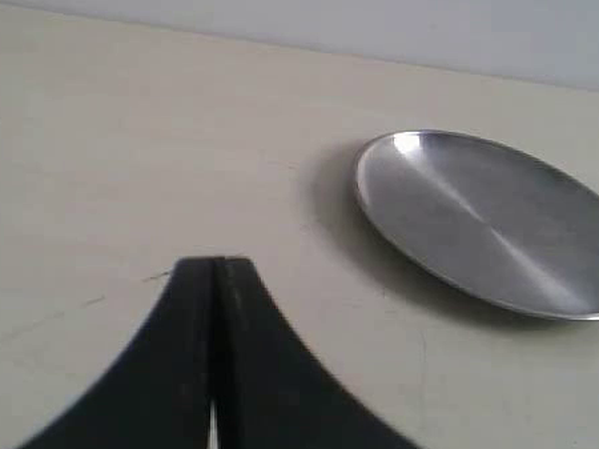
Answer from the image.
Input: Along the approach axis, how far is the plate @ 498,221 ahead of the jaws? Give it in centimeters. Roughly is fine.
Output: Still 33 centimeters.
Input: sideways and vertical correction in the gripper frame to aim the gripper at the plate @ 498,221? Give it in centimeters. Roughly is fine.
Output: You'd move 21 centimeters to the right and 16 centimeters down.
